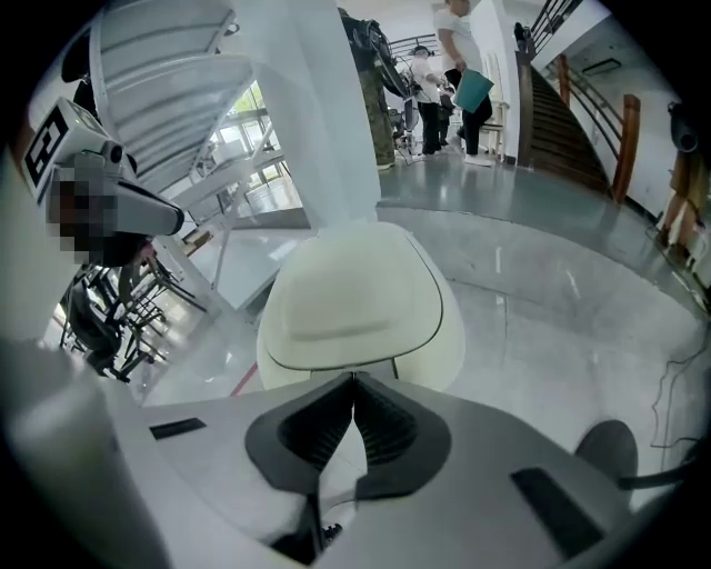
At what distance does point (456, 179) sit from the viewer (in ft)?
2.617

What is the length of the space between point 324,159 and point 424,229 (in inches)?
16.75

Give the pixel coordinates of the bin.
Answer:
(356, 297)

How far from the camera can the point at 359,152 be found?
1.604 feet

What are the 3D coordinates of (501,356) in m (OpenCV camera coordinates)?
(0.479, 0.235, 0.423)

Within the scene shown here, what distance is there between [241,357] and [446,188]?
123.0 centimetres

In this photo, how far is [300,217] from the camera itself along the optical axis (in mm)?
913

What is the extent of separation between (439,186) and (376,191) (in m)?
0.374

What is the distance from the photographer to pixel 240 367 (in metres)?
0.583

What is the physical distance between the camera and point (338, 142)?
1.341 feet

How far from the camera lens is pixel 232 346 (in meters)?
0.665

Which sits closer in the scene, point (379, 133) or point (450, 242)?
point (450, 242)

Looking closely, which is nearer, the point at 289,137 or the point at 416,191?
the point at 289,137

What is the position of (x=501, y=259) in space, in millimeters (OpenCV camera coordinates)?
(522, -93, 486)

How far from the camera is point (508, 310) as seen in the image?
0.518 m

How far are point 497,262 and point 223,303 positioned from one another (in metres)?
0.994

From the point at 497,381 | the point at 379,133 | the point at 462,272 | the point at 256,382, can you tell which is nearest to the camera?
the point at 497,381

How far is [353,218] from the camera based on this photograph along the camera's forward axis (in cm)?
58.0
